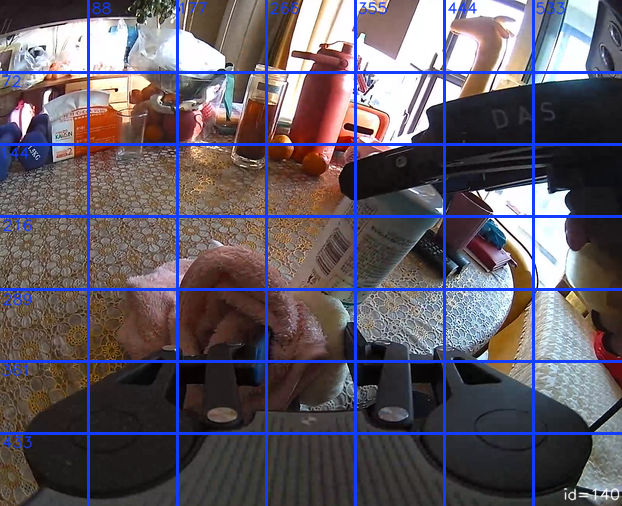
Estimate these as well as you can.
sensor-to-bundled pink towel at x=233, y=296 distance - 121 mm
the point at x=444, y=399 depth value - 67 mm
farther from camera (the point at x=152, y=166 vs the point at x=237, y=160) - The point at x=237, y=160
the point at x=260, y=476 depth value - 42 mm
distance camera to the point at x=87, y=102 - 329 mm
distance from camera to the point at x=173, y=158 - 433 mm
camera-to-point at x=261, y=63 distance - 1366 mm
